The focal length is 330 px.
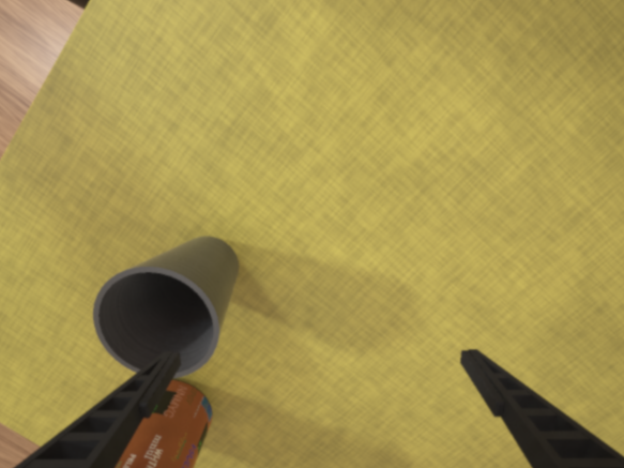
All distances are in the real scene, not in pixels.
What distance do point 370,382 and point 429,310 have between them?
81 millimetres

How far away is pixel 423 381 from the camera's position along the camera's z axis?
0.275 m

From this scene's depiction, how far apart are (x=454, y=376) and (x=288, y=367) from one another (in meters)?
0.137

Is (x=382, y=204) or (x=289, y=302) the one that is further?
(x=289, y=302)

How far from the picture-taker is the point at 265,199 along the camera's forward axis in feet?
0.769

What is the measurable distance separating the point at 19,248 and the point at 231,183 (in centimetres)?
17.4

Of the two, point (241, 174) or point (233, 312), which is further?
point (233, 312)

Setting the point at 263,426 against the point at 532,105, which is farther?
the point at 263,426

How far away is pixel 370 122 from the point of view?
0.217 m

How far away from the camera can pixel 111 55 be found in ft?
0.687

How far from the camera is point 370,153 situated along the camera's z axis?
223 millimetres

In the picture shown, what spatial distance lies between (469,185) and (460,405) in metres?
0.187

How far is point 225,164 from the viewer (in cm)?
22.8

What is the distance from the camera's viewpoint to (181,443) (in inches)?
9.31

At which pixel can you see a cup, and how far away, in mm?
[168,305], 223 mm

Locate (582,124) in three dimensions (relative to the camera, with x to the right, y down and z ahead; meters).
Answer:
(0.178, -0.072, 0.213)

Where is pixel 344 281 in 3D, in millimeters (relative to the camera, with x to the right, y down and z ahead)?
(25, 36, 251)

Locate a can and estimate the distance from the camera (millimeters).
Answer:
(169,434), 235 millimeters

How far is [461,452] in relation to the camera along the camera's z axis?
29.6 centimetres
